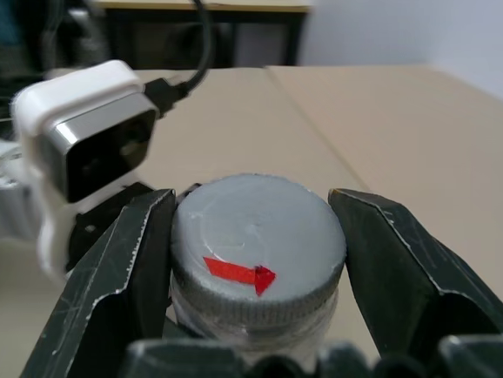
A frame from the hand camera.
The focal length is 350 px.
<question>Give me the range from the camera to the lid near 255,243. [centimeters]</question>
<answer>8.3 centimeters</answer>
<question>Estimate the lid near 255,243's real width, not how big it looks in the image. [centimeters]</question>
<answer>4.3 centimeters</answer>
